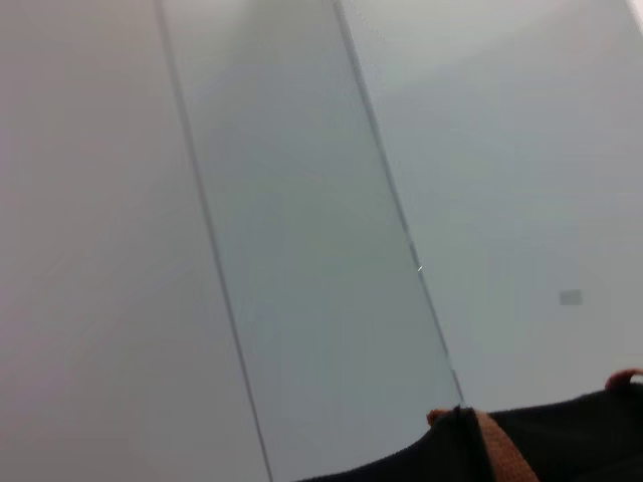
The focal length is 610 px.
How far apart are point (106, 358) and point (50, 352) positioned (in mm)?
47

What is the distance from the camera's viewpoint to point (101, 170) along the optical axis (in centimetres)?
54.7

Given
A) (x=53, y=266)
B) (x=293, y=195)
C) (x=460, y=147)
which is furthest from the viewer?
(x=460, y=147)

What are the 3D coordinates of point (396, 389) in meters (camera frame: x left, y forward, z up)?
(-0.104, 0.784, -0.186)

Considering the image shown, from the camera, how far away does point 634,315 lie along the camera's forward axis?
82.1 cm

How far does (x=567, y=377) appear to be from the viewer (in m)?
0.86

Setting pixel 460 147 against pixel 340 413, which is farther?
pixel 460 147

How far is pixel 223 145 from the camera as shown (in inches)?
27.33

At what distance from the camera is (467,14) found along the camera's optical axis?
96.0 centimetres

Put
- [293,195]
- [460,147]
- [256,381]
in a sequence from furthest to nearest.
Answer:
[460,147], [293,195], [256,381]

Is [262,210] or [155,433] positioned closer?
[155,433]

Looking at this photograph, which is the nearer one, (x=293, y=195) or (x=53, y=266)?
(x=53, y=266)

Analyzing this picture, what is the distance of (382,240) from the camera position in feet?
2.93

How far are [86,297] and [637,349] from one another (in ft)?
2.29

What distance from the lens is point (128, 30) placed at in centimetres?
63.2

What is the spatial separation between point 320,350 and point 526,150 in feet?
1.48

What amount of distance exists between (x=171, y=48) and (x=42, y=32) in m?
0.16

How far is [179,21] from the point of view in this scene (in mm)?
709

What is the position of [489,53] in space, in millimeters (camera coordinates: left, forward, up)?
(-266, 938, 290)

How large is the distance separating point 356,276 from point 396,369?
131 millimetres

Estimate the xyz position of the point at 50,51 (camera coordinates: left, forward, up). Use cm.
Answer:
(23.3, 54.6, 17.0)

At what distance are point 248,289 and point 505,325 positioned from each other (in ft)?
1.45

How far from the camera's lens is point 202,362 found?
0.56 meters
